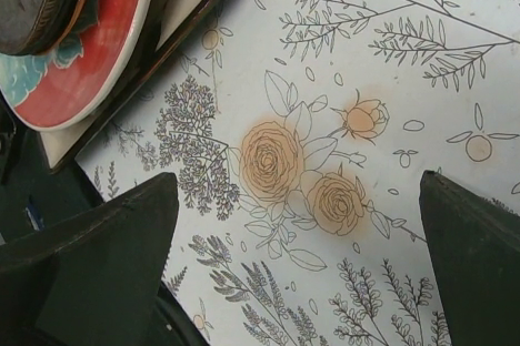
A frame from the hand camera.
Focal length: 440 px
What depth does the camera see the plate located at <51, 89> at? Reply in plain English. Roughly 28.7 cm.
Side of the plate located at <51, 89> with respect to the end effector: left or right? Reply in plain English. Should be left.
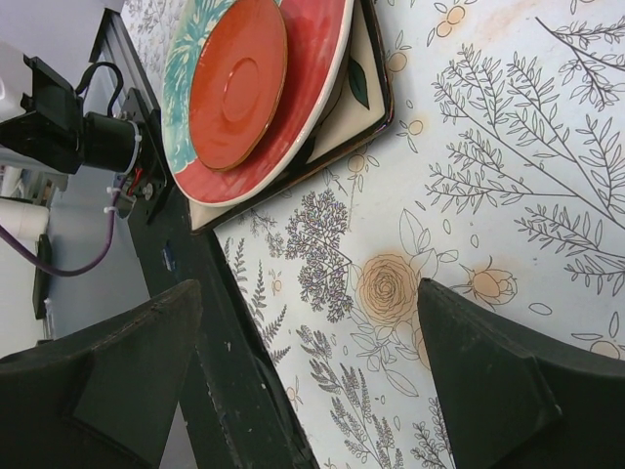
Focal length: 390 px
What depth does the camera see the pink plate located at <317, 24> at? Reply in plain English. Roughly 23.0 cm.
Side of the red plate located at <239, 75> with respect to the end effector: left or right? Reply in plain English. Should be left.
